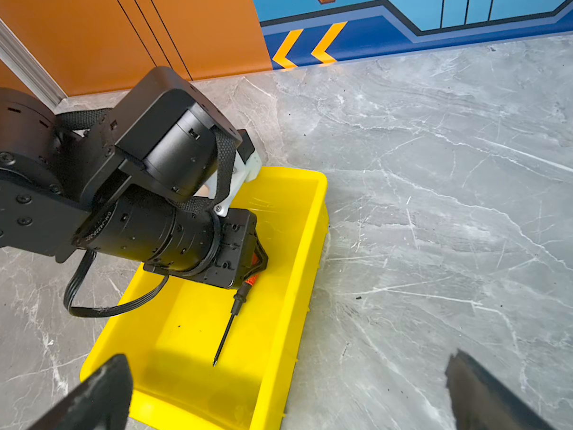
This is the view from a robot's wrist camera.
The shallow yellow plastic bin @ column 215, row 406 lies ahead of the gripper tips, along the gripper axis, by 122 millimetres.
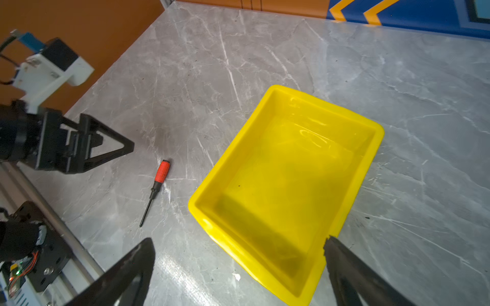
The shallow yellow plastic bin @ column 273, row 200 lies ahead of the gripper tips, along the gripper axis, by 160 millimetres.
